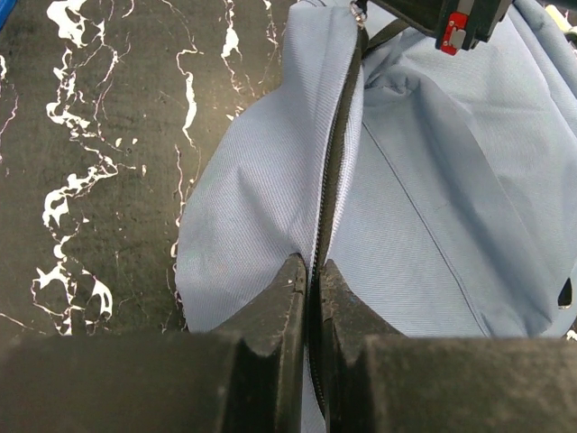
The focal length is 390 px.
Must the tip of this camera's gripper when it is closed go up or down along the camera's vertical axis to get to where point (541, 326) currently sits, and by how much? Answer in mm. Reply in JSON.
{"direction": "down", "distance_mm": 65}

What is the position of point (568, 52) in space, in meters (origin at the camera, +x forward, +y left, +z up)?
(0.323, -0.247, 0.145)

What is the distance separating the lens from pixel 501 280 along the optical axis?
0.288m

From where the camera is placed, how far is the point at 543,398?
0.029 meters

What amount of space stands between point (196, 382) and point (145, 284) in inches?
11.57

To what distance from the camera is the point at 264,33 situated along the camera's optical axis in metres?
0.352

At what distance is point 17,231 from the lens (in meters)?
0.292

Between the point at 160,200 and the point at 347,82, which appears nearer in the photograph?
the point at 347,82

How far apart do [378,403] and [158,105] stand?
0.331 metres

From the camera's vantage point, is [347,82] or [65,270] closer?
[347,82]

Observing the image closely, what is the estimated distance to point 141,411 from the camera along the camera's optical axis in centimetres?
3.0

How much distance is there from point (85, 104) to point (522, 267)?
1.171ft

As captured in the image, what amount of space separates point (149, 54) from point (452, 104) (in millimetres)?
245

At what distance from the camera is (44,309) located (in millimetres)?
289

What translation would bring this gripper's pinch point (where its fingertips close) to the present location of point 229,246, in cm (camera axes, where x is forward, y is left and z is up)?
(2.3, 3.5, 0.6)

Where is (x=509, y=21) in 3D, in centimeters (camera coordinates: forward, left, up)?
(30.2, -18.0, 15.9)

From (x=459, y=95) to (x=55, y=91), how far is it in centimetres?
30.7

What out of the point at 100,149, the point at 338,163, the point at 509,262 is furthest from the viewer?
the point at 100,149

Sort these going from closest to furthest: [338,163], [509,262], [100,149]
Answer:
1. [338,163]
2. [509,262]
3. [100,149]

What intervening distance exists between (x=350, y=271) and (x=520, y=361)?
0.238m

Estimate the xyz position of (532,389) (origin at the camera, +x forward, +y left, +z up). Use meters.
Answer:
(0.029, -0.019, -0.014)

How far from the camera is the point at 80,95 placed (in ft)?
1.027

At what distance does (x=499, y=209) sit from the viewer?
0.279 m

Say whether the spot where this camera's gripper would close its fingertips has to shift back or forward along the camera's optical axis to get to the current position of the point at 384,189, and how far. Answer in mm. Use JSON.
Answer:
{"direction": "forward", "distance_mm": 138}

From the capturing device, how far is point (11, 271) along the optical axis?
0.288 meters

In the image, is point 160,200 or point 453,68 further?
point 160,200

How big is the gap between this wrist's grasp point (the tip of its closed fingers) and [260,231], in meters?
0.026
